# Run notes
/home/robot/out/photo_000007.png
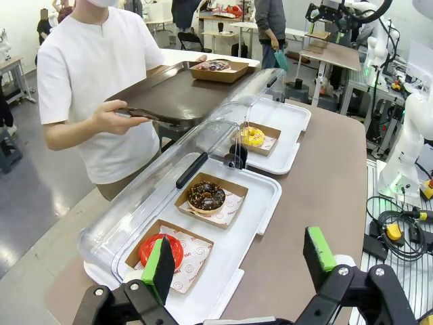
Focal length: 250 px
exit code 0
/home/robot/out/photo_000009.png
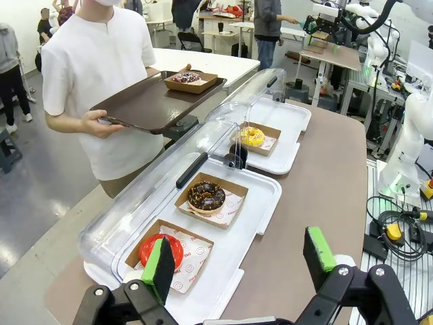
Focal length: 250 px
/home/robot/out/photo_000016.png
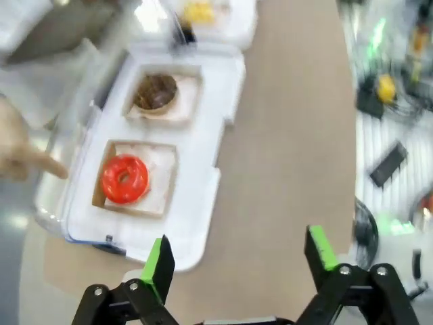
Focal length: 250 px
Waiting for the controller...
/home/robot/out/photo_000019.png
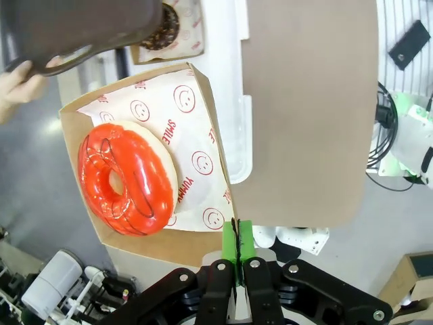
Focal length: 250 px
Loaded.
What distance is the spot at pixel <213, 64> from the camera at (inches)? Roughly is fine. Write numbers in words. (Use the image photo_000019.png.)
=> sixteen inches
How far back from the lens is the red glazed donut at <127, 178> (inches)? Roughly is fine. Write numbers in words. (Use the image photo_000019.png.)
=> six inches
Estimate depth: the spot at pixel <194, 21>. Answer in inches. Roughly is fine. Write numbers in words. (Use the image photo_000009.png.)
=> one hundred forty-two inches
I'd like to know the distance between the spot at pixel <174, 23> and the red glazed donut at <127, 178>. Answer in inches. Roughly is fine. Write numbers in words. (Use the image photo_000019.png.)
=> thirteen inches
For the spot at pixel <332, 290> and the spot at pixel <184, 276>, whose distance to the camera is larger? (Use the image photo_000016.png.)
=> the spot at pixel <184, 276>
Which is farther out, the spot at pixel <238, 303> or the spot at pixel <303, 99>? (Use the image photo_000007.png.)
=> the spot at pixel <303, 99>
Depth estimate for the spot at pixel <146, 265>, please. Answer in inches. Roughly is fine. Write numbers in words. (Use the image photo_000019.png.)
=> eighty-five inches
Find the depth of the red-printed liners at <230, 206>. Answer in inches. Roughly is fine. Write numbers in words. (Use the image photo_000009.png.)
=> twenty-three inches
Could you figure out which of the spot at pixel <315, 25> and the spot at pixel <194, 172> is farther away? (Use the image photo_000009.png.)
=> the spot at pixel <315, 25>
